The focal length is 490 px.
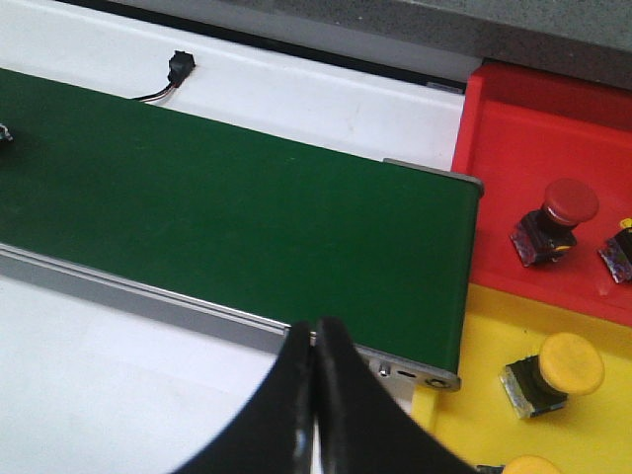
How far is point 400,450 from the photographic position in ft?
0.212

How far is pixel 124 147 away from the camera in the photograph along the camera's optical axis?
1.233 feet

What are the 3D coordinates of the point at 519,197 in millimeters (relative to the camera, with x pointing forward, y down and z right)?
(445, -26, 188)

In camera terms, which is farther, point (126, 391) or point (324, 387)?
point (126, 391)

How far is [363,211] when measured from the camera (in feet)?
1.158

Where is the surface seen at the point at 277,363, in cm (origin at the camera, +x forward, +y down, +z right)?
(9.1, 2.6, -0.7)

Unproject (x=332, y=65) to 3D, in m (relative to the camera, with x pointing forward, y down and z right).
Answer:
(0.536, -0.176, 0.021)

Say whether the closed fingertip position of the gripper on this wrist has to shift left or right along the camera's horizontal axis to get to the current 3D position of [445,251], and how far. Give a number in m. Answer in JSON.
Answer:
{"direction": "right", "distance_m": 0.089}

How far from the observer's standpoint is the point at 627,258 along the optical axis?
0.385 meters

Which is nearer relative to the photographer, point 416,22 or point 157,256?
point 157,256

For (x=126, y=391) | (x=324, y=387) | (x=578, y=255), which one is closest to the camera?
(x=324, y=387)

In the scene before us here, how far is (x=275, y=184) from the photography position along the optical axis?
363 millimetres

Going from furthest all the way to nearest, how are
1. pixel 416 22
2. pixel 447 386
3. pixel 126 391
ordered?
pixel 416 22 → pixel 126 391 → pixel 447 386

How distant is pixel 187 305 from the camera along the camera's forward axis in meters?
0.319

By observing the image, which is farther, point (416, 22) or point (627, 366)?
point (416, 22)

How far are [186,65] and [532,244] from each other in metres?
0.383

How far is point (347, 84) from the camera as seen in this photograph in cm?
52.0

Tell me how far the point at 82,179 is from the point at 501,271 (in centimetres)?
33.5

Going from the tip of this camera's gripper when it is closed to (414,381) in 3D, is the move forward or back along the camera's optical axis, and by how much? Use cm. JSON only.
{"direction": "forward", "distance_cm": 19.1}

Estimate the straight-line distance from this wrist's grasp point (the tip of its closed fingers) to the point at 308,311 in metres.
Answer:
0.197

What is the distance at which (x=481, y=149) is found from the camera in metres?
0.474

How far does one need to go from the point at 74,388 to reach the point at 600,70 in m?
0.507

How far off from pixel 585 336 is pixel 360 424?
1.179 feet

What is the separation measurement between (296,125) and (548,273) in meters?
0.266

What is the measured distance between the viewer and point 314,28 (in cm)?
51.0

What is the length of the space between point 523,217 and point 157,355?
30.6 cm

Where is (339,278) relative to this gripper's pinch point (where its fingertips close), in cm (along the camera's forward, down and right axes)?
(20.8, 0.4, 1.5)
